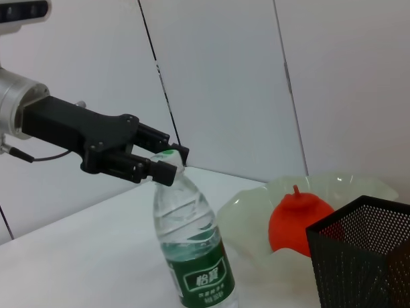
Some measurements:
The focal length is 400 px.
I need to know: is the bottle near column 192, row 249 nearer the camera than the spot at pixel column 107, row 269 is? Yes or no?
yes
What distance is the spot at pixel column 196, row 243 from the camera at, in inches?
14.9 in
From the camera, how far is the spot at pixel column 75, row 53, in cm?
83.3 cm
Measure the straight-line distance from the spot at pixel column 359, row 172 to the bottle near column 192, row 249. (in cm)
29.4 cm
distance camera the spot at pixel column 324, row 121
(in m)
0.576 m
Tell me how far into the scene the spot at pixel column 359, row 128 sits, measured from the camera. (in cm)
53.2 cm
